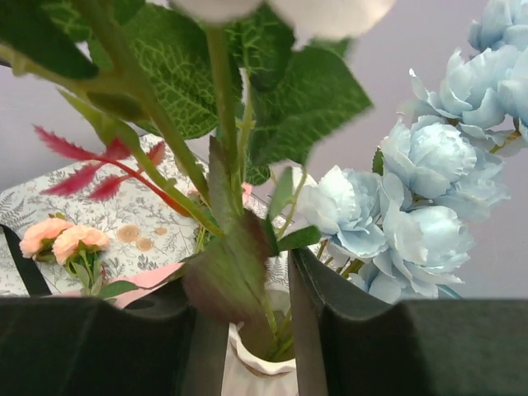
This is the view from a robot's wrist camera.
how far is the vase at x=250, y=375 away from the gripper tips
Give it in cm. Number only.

14.1

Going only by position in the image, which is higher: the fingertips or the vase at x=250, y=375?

the fingertips

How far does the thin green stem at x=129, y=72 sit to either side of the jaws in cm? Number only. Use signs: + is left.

+3.2

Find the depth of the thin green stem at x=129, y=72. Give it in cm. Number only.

8.0

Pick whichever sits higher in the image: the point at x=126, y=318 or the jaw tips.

the jaw tips

